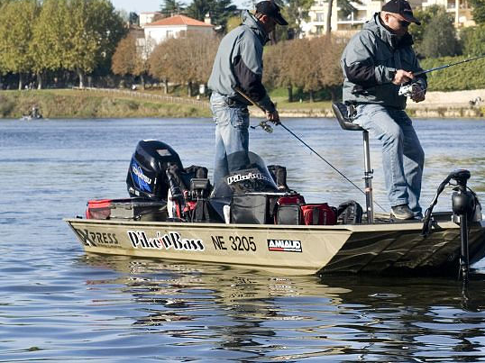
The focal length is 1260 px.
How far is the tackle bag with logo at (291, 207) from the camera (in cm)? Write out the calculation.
Edge pixels: (289, 193), (289, 225)
Real size: about 30.6 cm
Size in the image = 225 - 193 = 32 px
Distance from the camera = focal length * real size / size in the image = 1260 * 30.6 / 32 = 1204.9 cm
